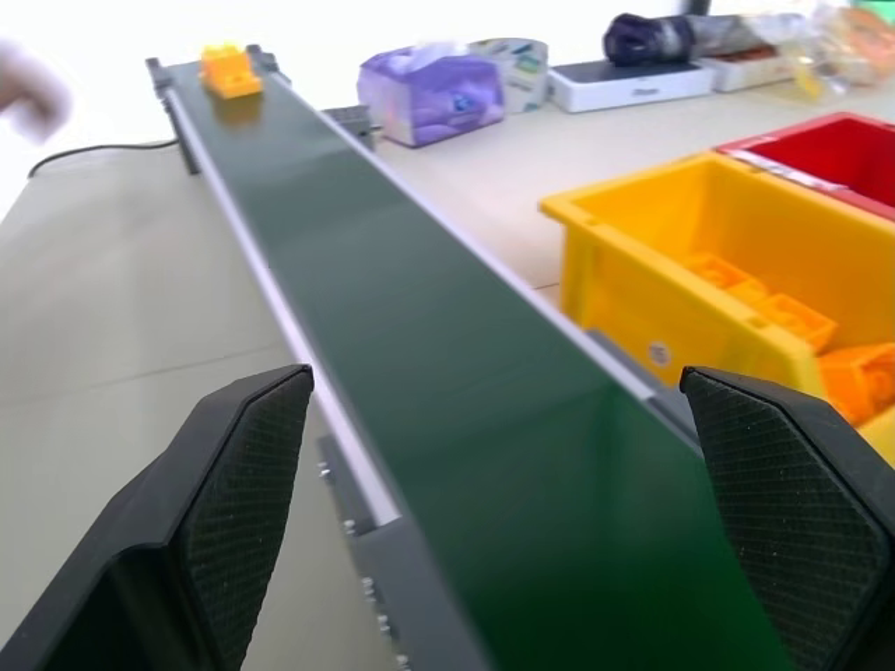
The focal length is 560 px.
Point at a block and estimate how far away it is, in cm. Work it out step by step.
Location: (227, 71)
Endpoints: (202, 75), (251, 67)
Apparent size = sqrt((251 - 202)**2 + (75 - 67)**2) = 50 px
Physical size ~ 4.3 cm
Depth = focal length * physical size / apparent size = 560 * 4.3 / 50 = 48.2 cm
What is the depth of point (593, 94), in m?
0.59
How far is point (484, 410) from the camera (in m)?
0.17
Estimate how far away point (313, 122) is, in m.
0.40
